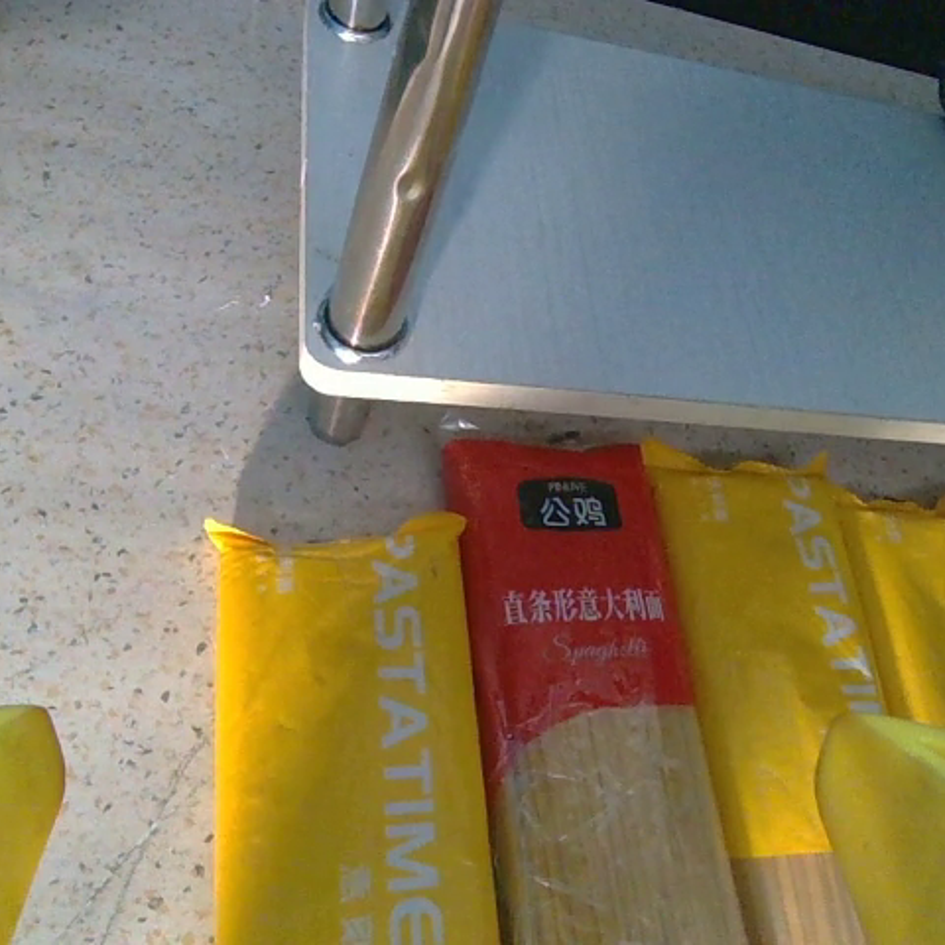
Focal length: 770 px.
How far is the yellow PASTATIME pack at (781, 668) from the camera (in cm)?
28.4
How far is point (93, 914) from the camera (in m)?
0.22
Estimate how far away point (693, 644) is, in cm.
28.7
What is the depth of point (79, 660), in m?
0.25
